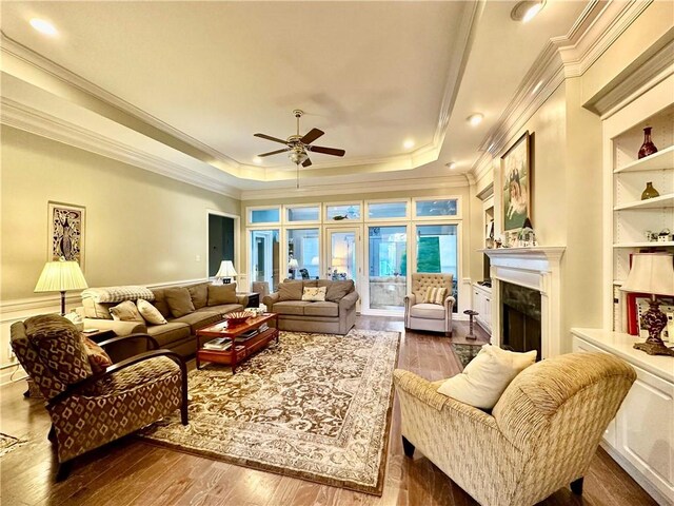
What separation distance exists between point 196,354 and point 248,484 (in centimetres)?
217

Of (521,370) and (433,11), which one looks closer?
(521,370)

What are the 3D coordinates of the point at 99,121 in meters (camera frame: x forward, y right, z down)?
(3.31, -2.91, -1.60)

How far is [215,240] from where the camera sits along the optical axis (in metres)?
6.74

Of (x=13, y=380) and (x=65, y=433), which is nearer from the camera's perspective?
(x=65, y=433)

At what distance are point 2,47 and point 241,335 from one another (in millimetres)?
3554

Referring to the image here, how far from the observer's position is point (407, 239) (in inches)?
237

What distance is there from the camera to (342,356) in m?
3.68

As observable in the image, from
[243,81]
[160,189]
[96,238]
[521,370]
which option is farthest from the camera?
[160,189]

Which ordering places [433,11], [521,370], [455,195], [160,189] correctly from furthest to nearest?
[455,195]
[160,189]
[433,11]
[521,370]

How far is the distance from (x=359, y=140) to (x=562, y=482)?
14.5ft

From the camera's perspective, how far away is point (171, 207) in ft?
16.5

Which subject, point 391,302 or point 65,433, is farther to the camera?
point 391,302

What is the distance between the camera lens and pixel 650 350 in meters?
1.63

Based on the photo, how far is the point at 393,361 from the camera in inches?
140

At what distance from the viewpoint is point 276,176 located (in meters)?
6.02

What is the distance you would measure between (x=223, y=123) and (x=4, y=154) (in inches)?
91.2

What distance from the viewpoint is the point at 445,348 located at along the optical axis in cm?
408

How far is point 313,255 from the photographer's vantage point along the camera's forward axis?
6758 millimetres

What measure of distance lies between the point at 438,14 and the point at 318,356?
148 inches

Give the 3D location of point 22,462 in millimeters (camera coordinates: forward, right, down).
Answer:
(1852, -2150, 1430)

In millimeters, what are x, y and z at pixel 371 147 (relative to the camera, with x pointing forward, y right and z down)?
(4781, 605, -1869)

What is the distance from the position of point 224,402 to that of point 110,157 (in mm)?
3924
